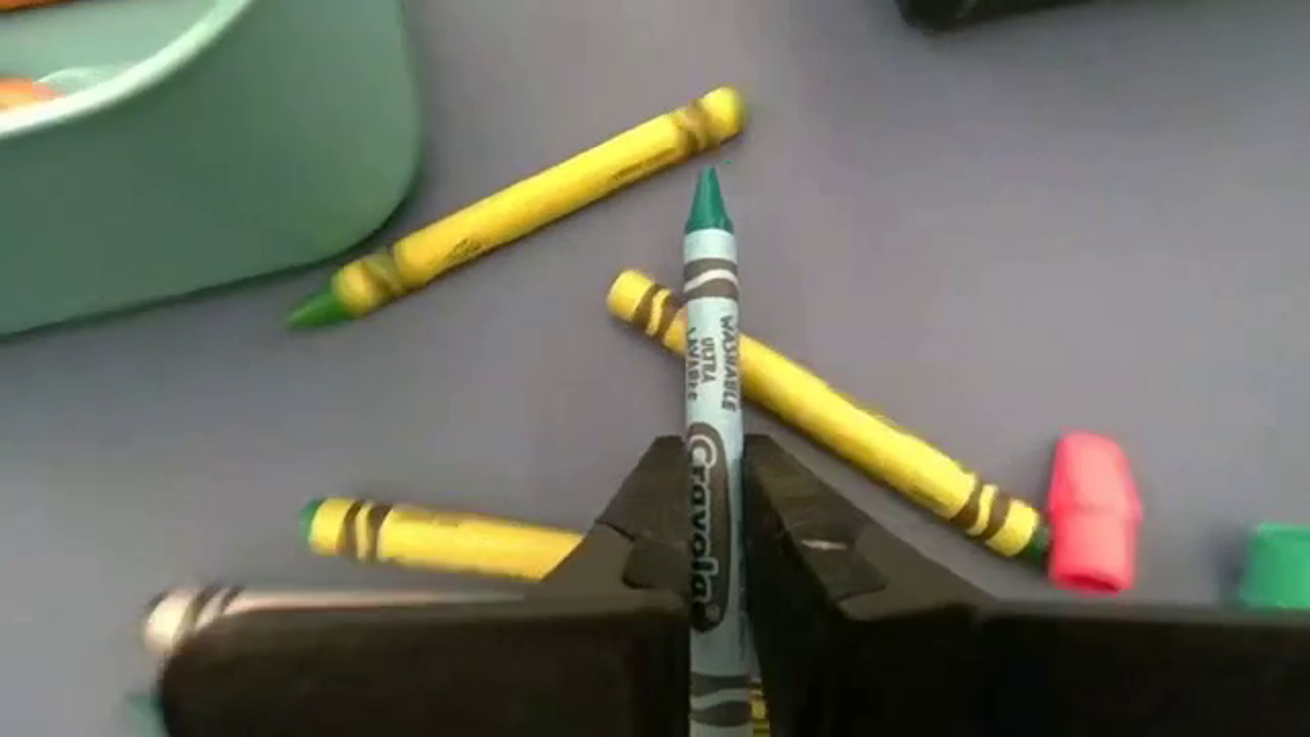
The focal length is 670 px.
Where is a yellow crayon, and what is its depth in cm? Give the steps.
Pixel: (680, 134)
Opposite edges: (289, 321), (743, 103)
Size in pixels = sqrt((743 - 289)**2 + (321 - 103)**2) = 504 px
Real size ~ 9.0 cm
Depth = focal length * real size / size in pixels = 670 * 9.0 / 504 = 12.0 cm
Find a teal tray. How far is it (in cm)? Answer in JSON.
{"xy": [215, 162], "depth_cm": 8.0}
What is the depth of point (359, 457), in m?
0.115
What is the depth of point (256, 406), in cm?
11.8
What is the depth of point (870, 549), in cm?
6.9
